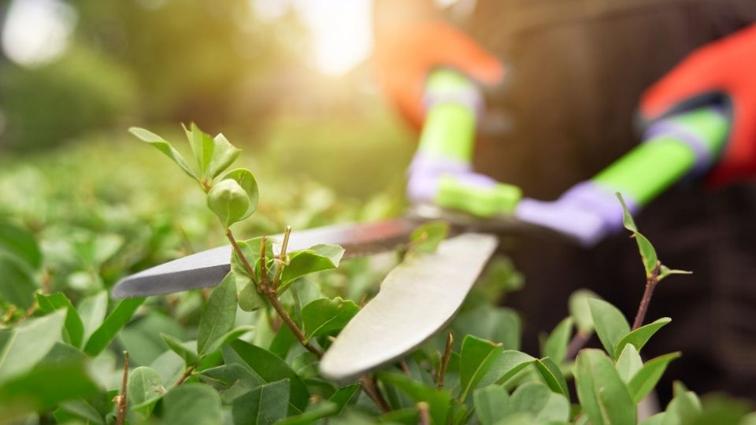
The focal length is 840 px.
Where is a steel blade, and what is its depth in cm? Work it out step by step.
Pixel: (221, 256)
Opposite edges: (113, 291), (415, 225)
Size in the image = sqrt((415 - 113)**2 + (291 - 225)**2) = 309 px
Real size ~ 15.4 cm
Distance = focal length * real size / size in the image = 840 * 15.4 / 309 = 41.9 cm
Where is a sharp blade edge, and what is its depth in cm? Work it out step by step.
Pixel: (409, 307)
Opposite edges: (326, 376), (494, 236)
Size in the image = sqrt((494 - 326)**2 + (376 - 236)**2) = 219 px
Real size ~ 10.7 cm
Distance = focal length * real size / size in the image = 840 * 10.7 / 219 = 41.0 cm
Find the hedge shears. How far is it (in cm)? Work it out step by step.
Pixel: (467, 216)
Opposite edges: (117, 296), (727, 126)
Size in the image = sqrt((727 - 117)**2 + (296 - 126)**2) = 633 px
Real size ~ 49.9 cm
Distance = focal length * real size / size in the image = 840 * 49.9 / 633 = 66.2 cm
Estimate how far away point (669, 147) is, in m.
0.750
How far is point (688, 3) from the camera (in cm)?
94.6
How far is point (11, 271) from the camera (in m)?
0.494
